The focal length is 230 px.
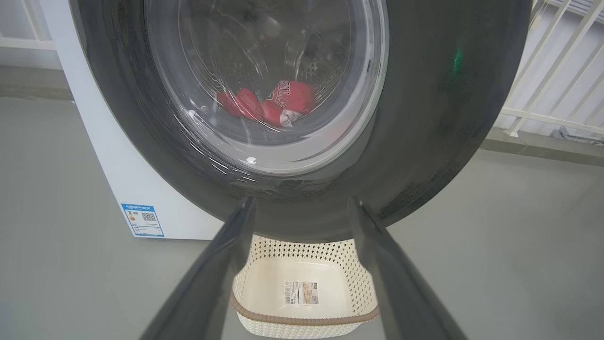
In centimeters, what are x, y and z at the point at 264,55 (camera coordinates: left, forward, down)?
(7.3, 42.7, -24.1)

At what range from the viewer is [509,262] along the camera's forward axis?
72.5 cm

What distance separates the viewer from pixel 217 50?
15.70 inches

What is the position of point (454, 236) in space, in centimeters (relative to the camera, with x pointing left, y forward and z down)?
(-52.0, 78.0, 18.5)

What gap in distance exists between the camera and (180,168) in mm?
394

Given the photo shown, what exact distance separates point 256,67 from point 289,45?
7.3 centimetres

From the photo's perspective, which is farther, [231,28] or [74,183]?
[74,183]

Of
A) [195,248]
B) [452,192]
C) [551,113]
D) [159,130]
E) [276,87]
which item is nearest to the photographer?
[159,130]

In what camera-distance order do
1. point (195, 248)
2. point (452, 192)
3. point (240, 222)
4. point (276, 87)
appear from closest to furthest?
1. point (240, 222)
2. point (276, 87)
3. point (195, 248)
4. point (452, 192)

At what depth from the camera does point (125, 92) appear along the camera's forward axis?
0.328 metres

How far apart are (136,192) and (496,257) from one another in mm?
1042

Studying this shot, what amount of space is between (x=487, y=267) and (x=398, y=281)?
869 millimetres

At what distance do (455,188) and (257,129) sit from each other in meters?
0.963

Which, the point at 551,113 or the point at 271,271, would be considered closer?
the point at 271,271

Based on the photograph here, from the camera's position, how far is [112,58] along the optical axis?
11.80 inches

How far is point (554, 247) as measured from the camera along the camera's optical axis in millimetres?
810

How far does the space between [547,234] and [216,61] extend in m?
1.285

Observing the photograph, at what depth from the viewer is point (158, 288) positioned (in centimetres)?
50.3

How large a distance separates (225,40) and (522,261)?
1058mm

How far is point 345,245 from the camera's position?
1.908ft

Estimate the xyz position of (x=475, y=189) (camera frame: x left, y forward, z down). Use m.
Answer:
(-0.799, 1.044, 0.027)

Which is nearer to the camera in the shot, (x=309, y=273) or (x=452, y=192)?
(x=309, y=273)

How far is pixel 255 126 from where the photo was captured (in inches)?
18.05
